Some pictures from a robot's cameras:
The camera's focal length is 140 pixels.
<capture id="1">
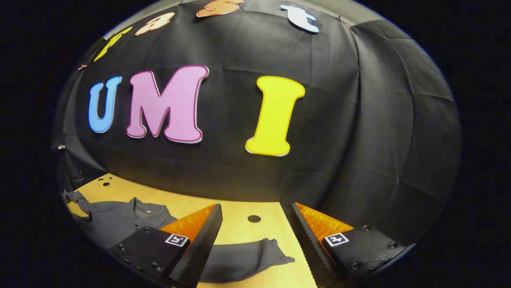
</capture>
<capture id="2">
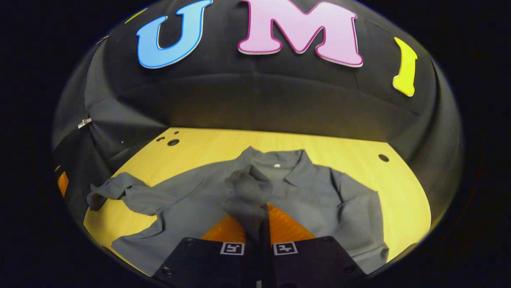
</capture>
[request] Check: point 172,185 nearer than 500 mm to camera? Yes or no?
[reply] yes
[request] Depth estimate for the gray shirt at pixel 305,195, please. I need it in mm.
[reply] Roughly 277 mm.
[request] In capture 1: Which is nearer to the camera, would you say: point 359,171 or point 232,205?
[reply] Pretty sure it's point 359,171.
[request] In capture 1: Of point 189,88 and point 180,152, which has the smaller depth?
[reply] Point 189,88.
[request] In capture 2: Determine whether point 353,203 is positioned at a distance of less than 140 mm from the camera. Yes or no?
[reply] no
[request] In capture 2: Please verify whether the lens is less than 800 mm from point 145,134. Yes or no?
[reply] yes
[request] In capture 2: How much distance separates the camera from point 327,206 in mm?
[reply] Its depth is about 239 mm.
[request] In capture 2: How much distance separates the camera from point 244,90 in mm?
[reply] About 398 mm from the camera.
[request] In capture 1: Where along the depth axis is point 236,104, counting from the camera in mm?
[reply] Roughly 426 mm from the viewpoint.
